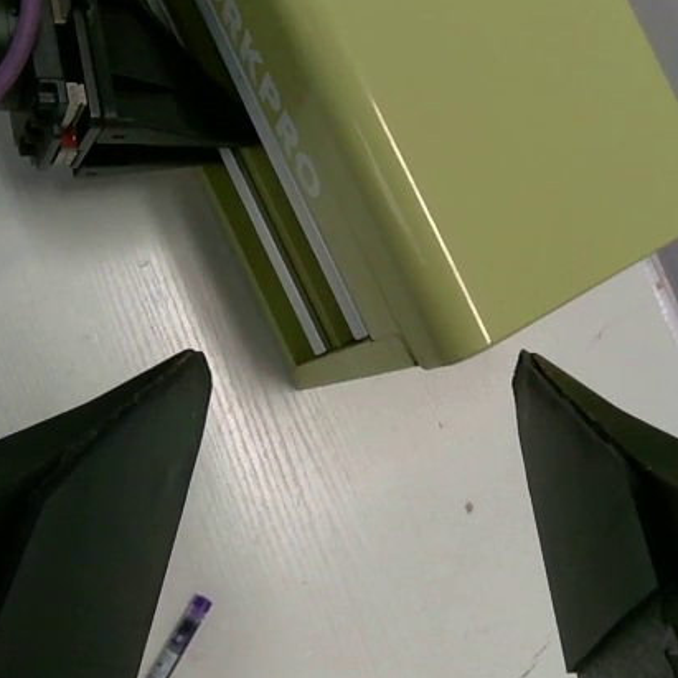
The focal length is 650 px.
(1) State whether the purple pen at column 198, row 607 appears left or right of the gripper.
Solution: Horizontally, the purple pen at column 198, row 607 is offset from the gripper to the left.
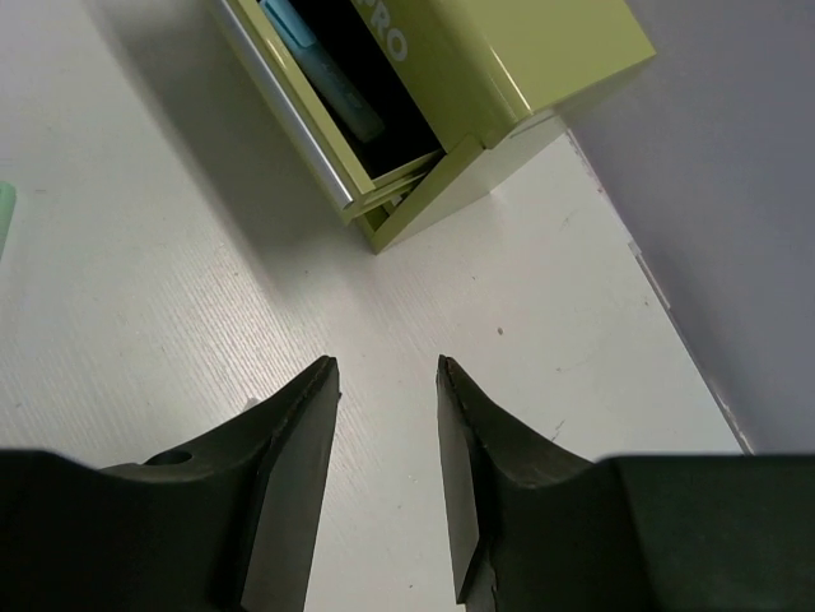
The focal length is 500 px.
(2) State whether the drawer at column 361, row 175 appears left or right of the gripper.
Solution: Horizontally, the drawer at column 361, row 175 is offset from the gripper to the left.
